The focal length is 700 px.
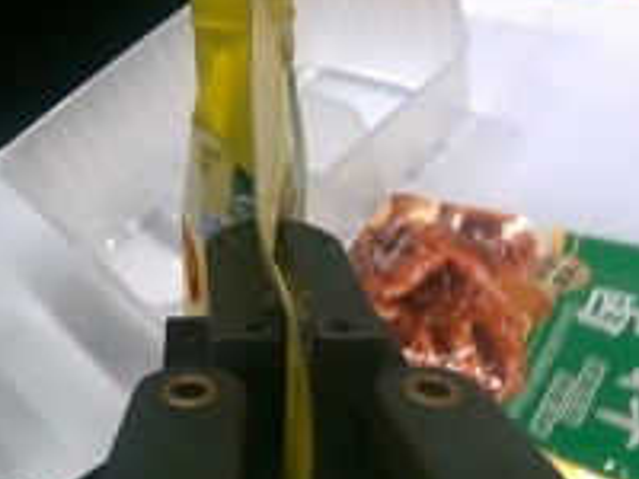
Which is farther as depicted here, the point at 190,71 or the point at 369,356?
the point at 190,71

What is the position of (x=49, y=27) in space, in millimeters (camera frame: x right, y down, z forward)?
(-444, -351, 1086)

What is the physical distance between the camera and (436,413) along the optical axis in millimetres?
69

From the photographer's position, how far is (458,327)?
29.9 cm

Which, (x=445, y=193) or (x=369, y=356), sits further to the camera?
(x=445, y=193)

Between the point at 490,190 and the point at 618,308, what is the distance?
9.8 cm

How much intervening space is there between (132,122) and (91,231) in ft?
0.228

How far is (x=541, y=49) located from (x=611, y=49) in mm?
37

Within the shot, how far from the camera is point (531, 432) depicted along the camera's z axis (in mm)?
262

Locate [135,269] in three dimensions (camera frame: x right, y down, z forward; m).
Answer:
(-0.108, 0.018, 0.397)

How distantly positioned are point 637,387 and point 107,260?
281mm

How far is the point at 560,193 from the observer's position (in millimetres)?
351

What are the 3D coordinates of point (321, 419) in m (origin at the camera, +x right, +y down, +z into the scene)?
(0.000, 0.020, 0.079)

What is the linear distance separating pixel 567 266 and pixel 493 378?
2.47 inches

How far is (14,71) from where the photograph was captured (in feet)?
3.522

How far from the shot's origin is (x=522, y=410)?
269 millimetres

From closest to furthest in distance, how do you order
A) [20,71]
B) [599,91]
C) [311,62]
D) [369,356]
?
[369,356] → [599,91] → [311,62] → [20,71]

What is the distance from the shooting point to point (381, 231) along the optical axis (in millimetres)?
357

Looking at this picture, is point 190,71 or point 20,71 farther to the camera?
point 20,71

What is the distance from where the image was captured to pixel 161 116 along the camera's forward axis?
1.346ft

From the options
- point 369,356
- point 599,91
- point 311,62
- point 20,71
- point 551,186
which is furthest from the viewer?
point 20,71

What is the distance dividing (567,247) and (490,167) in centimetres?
7.3

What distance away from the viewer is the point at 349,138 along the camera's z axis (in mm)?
412
